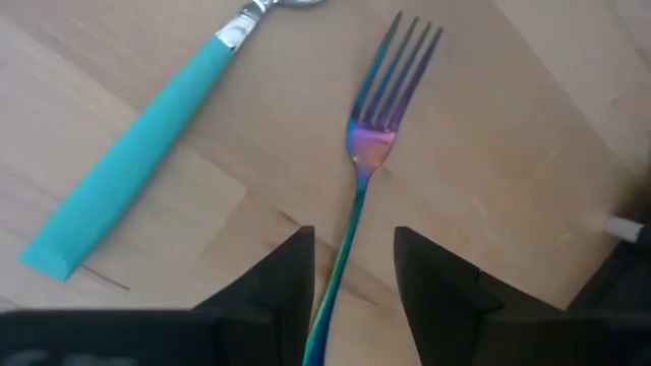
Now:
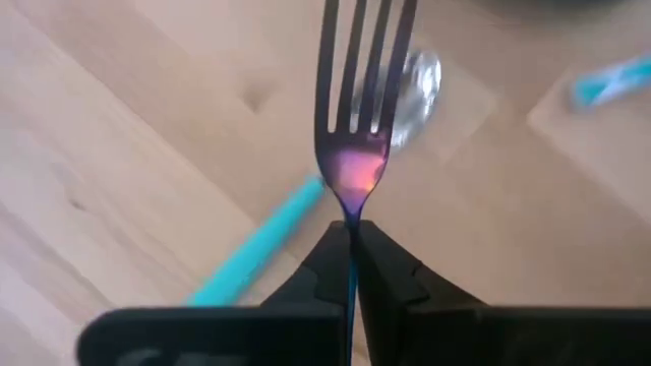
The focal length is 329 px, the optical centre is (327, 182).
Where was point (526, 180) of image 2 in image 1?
[462, 52]
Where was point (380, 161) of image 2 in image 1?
moved
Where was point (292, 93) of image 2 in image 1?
out of view
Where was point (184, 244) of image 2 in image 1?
[26, 149]
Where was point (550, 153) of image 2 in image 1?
[487, 20]
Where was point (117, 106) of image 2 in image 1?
out of view
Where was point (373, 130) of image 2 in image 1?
moved
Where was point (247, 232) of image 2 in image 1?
[127, 126]
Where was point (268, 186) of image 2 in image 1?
[149, 59]
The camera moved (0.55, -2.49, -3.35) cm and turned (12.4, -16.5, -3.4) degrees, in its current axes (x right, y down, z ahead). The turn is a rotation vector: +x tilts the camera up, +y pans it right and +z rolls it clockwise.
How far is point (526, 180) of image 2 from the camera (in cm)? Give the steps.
Match in image 1: (462, 52)
Lens distortion: small
Without the rotation = (462, 52) rotated by (-12.4, 16.5, 3.4) degrees = (585, 126)
Shift in x = 585 − 526 = 59 px
Pixels from centre = 585 − 327 = 258 px
Depth = (focal length × move right − pixels from centre × move ahead) / shift = (329 × 0.55 − 258 × (-3.35)) / 59 = (180.95 − (-864.3)) / 59 = 1045.25 / 59 = 17.7 cm
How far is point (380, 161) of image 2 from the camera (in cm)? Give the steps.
Match in image 1: it moved, so can't triangulate
Depth by eye ≈ 10.7 cm
